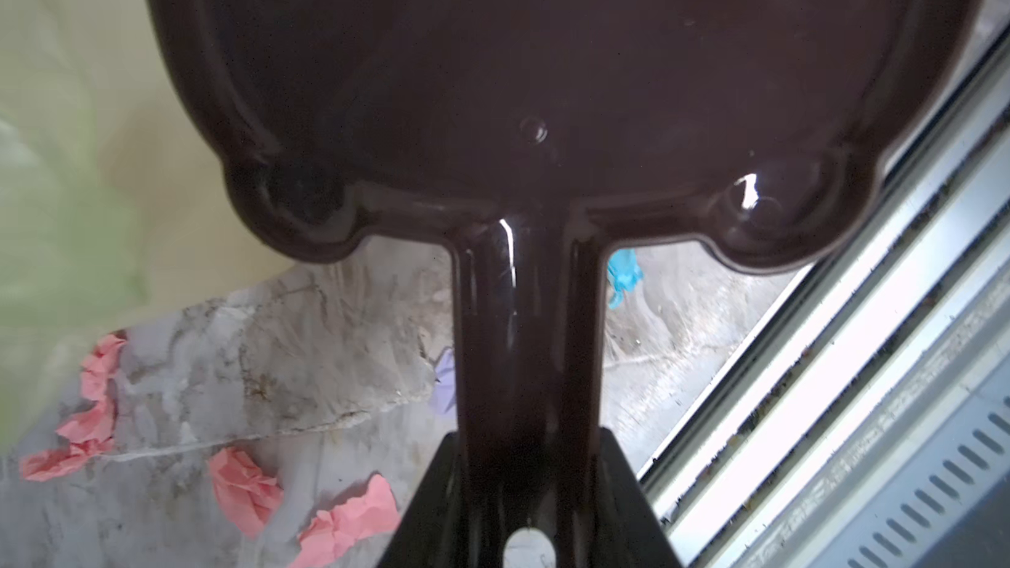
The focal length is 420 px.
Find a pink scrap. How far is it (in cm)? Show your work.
Location: (364, 516)
Endpoints: (301, 546), (394, 497)
Span in pixels = √((394 − 301)² + (546 − 497)²) = 105 px
Real span ≈ 7.1 cm
Depth = focal length × real span / span in pixels = 420 × 7.1 / 105 = 28.4 cm
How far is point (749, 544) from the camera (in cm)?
25.7
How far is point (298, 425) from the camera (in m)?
0.31
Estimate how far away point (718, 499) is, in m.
0.26
